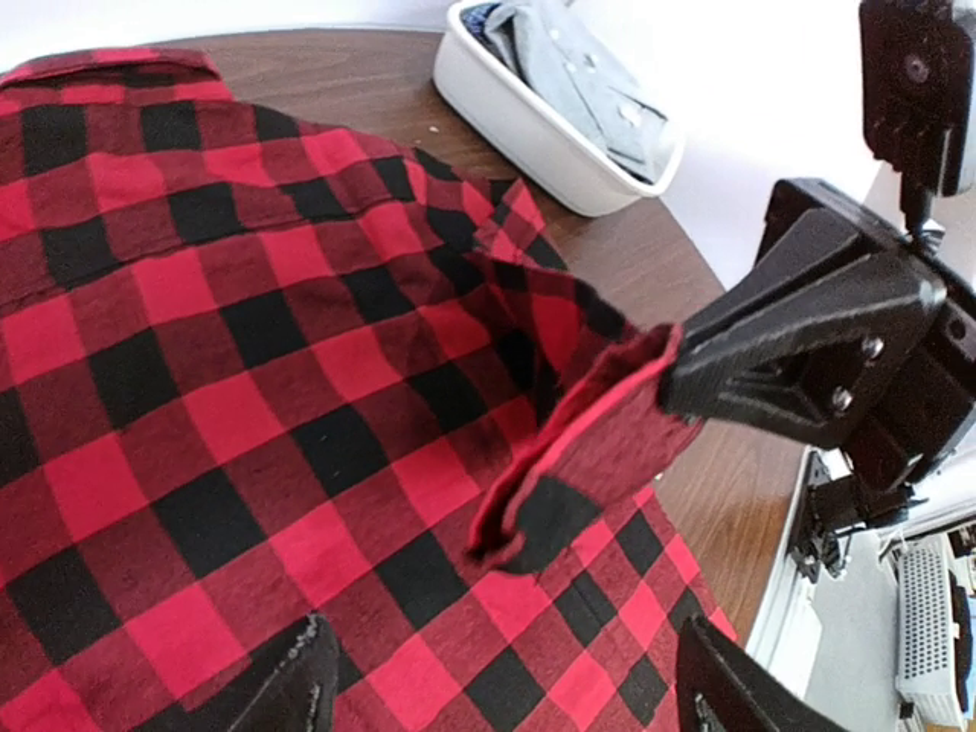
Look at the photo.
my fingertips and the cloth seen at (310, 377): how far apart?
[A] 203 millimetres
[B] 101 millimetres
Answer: A
